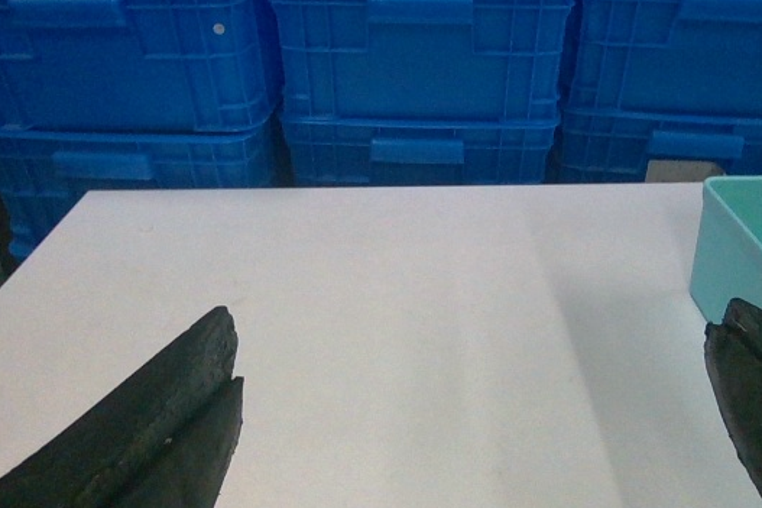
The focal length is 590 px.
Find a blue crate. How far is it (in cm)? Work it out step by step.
Position in the image: (451, 44)
Opposite edges: (278, 20), (564, 20)
Size in pixels = 564 - 278 = 286 px
Real size ≈ 28.4 cm
Depth = focal length × real size / size in pixels = 590 × 28.4 / 286 = 58.6 cm
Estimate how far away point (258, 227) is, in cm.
54.9
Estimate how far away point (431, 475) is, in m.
0.335
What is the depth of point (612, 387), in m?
0.390
